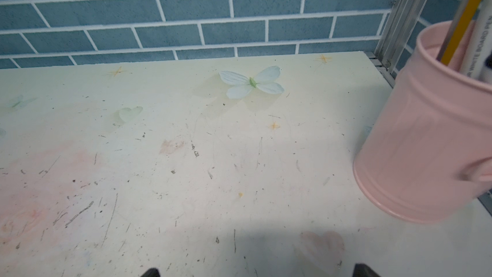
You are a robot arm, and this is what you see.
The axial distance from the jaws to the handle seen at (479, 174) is 3.6 centimeters.
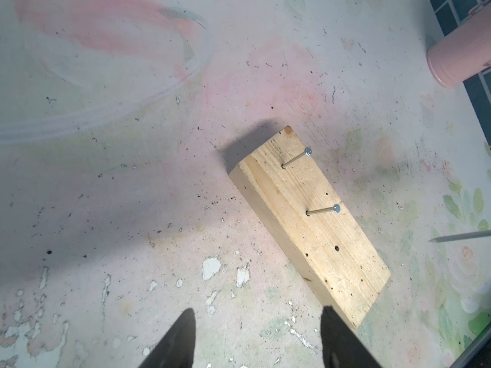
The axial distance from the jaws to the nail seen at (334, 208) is 12.0 centimeters.
